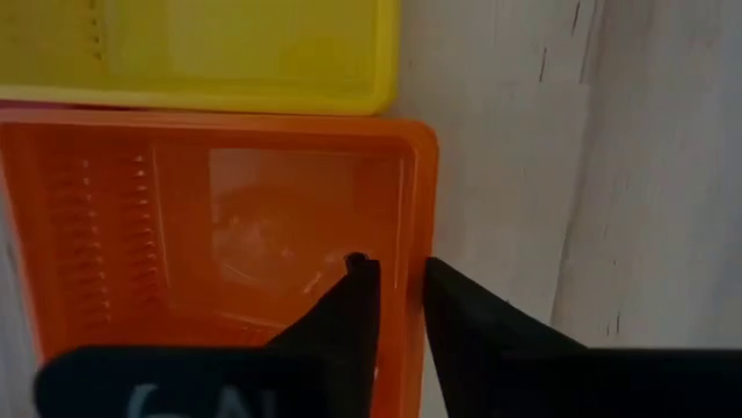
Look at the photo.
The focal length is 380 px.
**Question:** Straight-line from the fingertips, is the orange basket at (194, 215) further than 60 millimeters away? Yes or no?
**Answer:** Yes

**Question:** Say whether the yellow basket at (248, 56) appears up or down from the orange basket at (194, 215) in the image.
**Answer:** Up

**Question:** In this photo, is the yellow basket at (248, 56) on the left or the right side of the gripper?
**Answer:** Left

